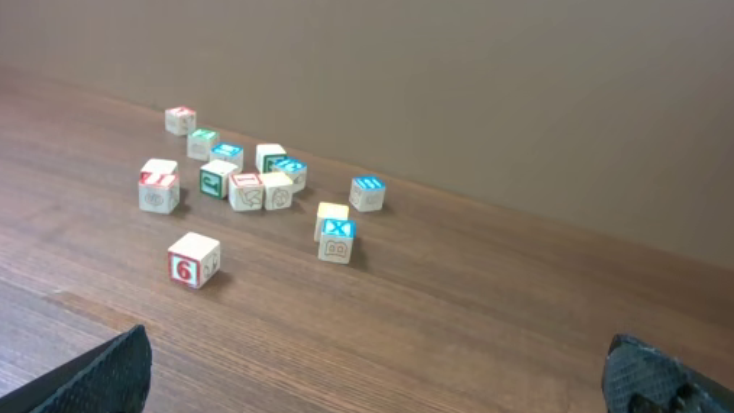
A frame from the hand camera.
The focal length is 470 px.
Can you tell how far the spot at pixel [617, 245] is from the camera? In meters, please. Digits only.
0.579

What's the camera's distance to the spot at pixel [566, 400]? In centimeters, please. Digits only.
34.4

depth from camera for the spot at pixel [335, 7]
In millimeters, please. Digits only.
588

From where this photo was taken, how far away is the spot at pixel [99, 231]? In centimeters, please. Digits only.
43.1

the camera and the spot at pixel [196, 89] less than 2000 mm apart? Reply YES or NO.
YES.

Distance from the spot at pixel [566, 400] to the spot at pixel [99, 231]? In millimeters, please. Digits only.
416

